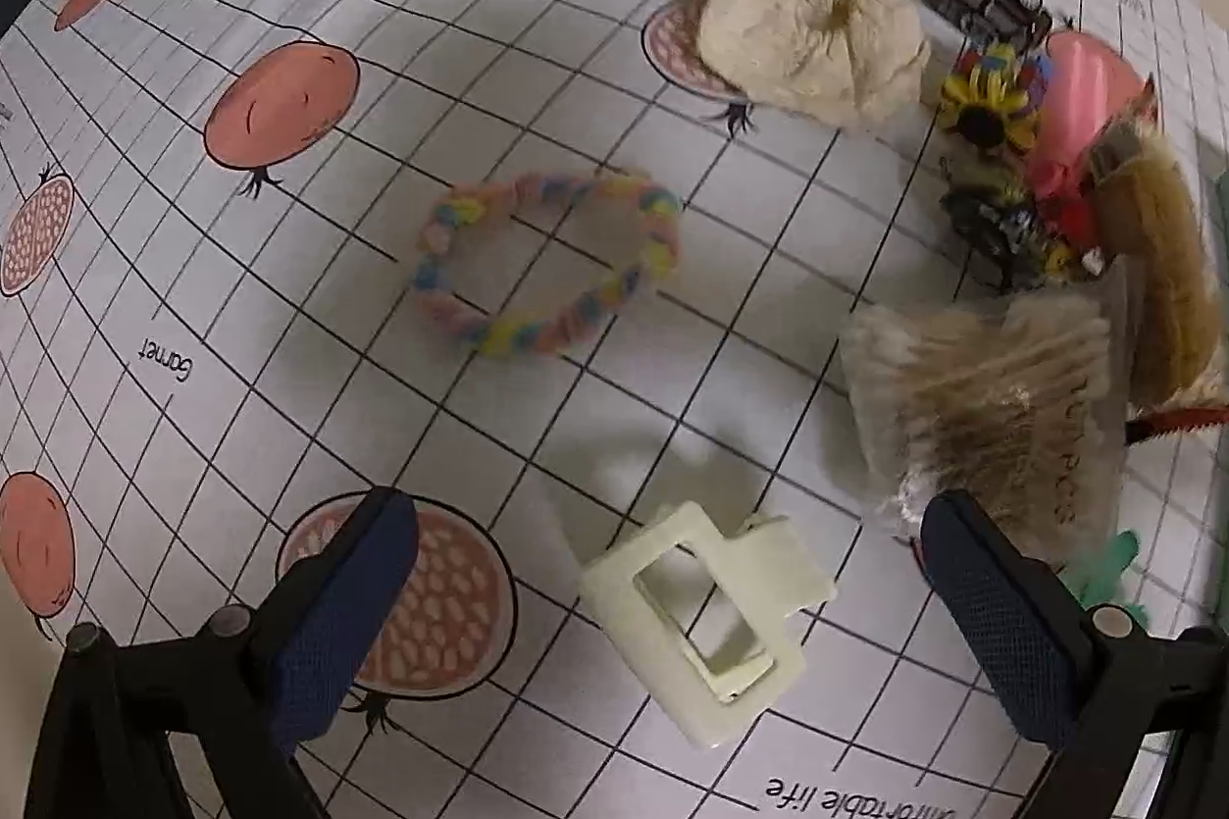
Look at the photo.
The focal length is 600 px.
To set a sponge in the same half of the image as the cream scrunchie, should the robot put it in the right or left half? Answer in JSON.
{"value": "right"}

Pulling the cream scrunchie toward the side edge of the photo it's farthest from: left or right? Answer in JSON.
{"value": "left"}

